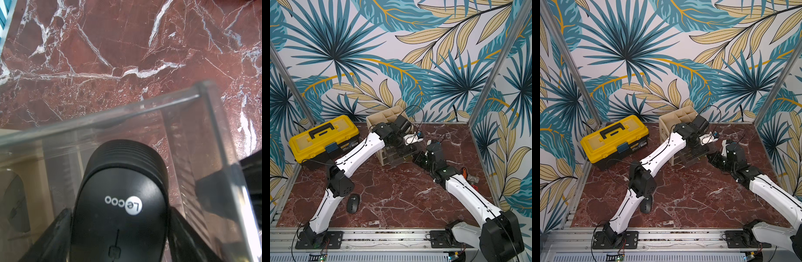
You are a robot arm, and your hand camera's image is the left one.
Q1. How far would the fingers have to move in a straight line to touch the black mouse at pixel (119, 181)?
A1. About 26 mm.

